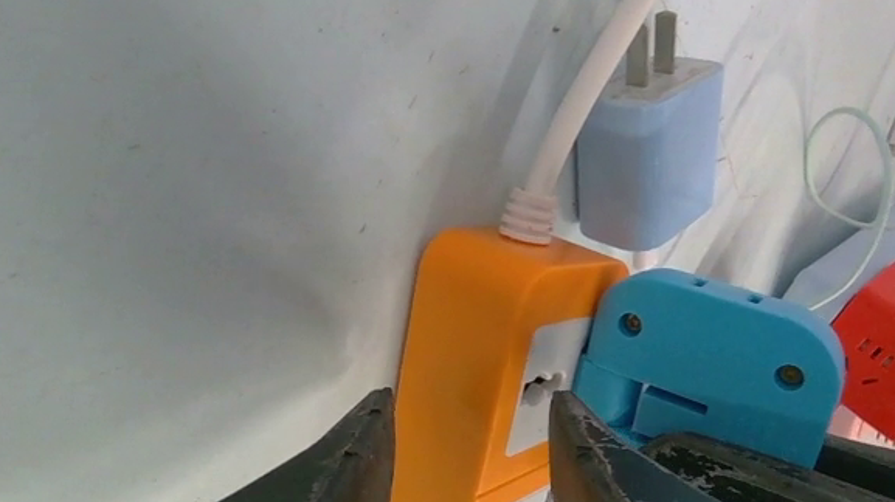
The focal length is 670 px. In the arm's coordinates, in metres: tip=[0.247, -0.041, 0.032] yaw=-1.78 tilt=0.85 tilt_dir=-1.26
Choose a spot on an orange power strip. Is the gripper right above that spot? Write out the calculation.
Orange power strip: pixel (507, 295)
Where the gripper would land: (447, 389)
Error right in the picture ≈ 0.011 m
Error up in the picture ≈ 0.023 m
Picture right, in the arm's axes = (cos(yaw), sin(yaw)) = (cos(-1.78), sin(-1.78)) = (-0.208, -0.978)
Picture up, in the arm's axes = (-sin(yaw), cos(yaw)) = (0.978, -0.208)
Move = error right · picture right + error up · picture up = 0.011 · (-0.208, -0.978) + 0.023 · (0.978, -0.208) = (0.020, -0.016) m
Target = tip + move = (0.247, -0.041) + (0.020, -0.016) = (0.267, -0.057) m
Length of the move = √(0.020² + (-0.016)²) = 0.026 m
Lined up (within 0.02 m)? 0.026 ≥ 0.02, so no
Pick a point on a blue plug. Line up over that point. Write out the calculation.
Blue plug: pixel (649, 140)
Where the gripper would land: (447, 389)
Error right in the picture ≈ 0.064 m
Error up in the picture ≈ 0.047 m
Picture right, in the arm's axes = (cos(yaw), sin(yaw)) = (cos(-1.78), sin(-1.78)) = (-0.208, -0.978)
Picture up, in the arm's axes = (-sin(yaw), cos(yaw)) = (0.978, -0.208)
Move = error right · picture right + error up · picture up = 0.064 · (-0.208, -0.978) + 0.047 · (0.978, -0.208) = (0.033, -0.072) m
Target = tip + move = (0.247, -0.041) + (0.033, -0.072) = (0.280, -0.113) m
Length of the move = √(0.033² + (-0.072)²) = 0.079 m
Already lined up (within 0.02 m)? 0.079 ≥ 0.02, so no
